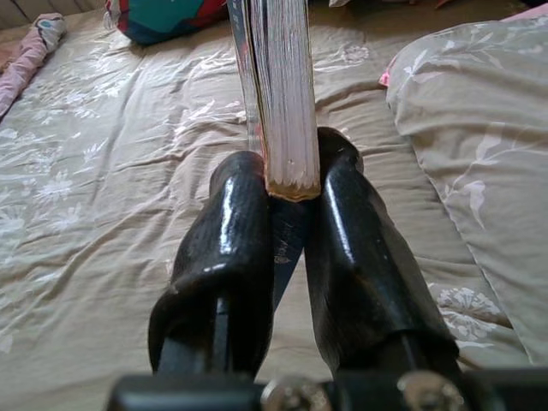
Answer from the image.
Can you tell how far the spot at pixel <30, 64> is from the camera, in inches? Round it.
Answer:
About 39 inches
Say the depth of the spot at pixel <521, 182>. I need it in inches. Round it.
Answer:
About 14 inches
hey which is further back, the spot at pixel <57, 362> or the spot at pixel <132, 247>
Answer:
The spot at pixel <132, 247>
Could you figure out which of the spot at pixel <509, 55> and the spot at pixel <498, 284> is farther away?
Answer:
The spot at pixel <509, 55>
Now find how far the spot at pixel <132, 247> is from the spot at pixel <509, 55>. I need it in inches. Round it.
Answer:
About 24 inches
